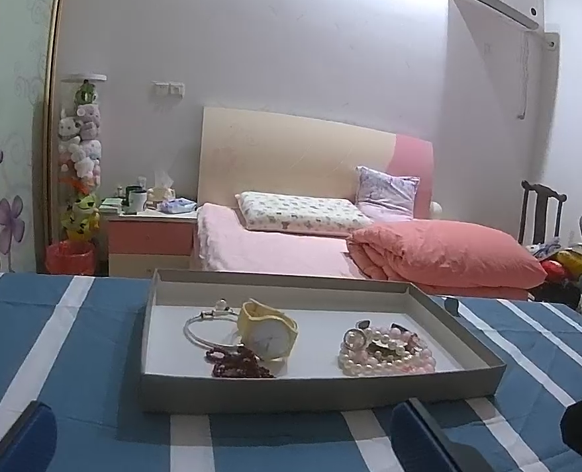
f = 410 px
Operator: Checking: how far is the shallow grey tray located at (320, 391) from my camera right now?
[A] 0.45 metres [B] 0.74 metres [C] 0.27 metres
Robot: C
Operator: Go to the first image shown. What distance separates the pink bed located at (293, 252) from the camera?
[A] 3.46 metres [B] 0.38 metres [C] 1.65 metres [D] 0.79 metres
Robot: C
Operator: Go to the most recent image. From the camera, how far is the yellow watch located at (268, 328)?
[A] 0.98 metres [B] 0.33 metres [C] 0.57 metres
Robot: B
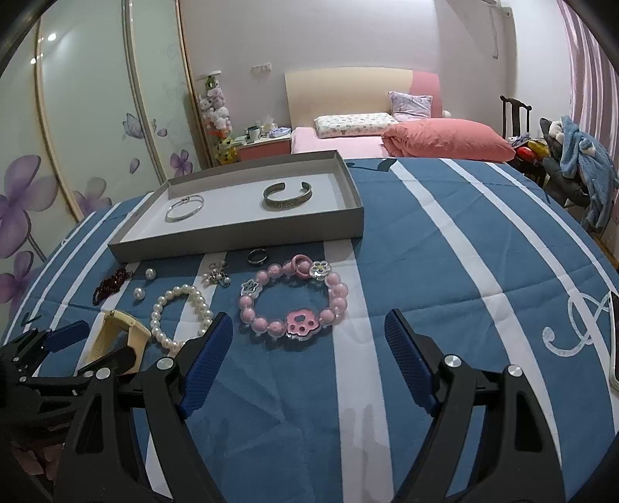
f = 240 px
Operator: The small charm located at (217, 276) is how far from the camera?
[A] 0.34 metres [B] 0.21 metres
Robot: B
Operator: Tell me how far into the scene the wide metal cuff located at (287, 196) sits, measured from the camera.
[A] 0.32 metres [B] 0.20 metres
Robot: A
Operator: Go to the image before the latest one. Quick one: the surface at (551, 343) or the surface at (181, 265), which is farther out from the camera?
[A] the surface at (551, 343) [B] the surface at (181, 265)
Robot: B
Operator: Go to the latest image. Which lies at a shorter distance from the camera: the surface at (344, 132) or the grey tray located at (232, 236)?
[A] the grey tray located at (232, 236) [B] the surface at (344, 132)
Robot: A
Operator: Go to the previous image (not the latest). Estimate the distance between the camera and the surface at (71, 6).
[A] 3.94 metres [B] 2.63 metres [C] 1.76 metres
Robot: C
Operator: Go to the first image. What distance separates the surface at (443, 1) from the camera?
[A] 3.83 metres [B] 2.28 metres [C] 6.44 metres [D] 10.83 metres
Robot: B
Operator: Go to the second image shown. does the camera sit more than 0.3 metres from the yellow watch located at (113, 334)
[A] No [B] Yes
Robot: A
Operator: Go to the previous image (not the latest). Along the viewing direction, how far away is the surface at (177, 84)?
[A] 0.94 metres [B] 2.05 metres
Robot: B
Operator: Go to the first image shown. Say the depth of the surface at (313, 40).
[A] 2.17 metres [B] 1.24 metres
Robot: A
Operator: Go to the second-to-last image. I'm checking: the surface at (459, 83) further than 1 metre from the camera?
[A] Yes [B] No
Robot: A
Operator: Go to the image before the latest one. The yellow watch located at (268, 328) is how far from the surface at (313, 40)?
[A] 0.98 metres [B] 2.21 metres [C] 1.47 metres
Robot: B
